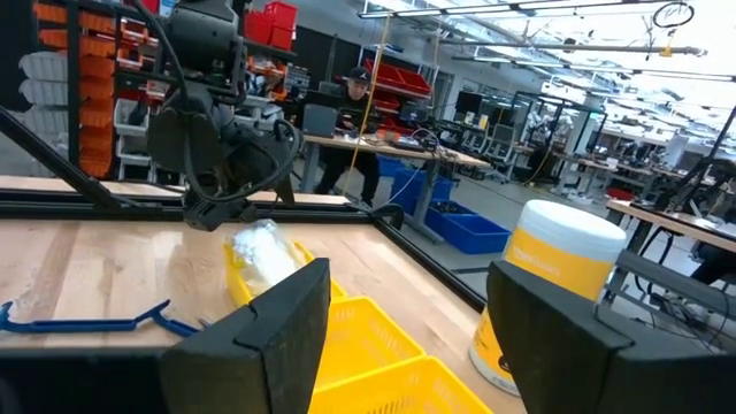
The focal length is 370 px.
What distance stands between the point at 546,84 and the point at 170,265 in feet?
19.818

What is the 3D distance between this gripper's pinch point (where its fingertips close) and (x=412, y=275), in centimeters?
57.0

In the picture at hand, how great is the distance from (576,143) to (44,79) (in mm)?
5784

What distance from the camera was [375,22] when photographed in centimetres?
505.7

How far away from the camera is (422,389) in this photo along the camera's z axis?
1.178ft

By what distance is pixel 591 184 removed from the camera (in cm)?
514.1

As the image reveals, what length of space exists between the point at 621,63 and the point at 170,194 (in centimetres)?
607.2

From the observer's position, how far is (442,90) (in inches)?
217.08

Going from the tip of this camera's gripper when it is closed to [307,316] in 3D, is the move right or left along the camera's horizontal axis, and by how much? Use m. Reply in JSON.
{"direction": "left", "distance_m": 0.024}

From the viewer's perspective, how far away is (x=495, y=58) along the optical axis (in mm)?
5483

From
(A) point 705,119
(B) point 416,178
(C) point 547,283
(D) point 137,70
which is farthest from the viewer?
(A) point 705,119

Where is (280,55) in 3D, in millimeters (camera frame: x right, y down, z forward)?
(-527, -903, 2197)

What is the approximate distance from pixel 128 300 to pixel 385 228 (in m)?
0.510

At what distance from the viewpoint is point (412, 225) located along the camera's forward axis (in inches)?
145.65

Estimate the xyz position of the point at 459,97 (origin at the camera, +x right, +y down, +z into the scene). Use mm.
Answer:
(1292, -1609, 5371)

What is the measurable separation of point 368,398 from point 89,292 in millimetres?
340

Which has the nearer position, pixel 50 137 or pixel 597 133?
pixel 50 137

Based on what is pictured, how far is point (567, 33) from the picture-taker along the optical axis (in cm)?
513.1

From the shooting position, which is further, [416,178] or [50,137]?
[416,178]

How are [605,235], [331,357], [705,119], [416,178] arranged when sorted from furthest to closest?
[705,119], [416,178], [331,357], [605,235]

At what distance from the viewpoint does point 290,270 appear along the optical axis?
1.459ft

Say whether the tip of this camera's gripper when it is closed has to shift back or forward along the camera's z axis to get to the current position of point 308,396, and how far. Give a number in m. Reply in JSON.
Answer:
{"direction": "back", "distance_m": 0.024}

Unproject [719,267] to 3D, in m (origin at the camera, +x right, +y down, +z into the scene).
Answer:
(2.460, 0.410, 2.613)

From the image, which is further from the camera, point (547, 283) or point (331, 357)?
point (331, 357)

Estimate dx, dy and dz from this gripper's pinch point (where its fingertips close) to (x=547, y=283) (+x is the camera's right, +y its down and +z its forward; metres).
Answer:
(0.031, -0.001, -0.023)

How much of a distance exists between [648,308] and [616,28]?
4.050m

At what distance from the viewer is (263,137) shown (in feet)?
1.373
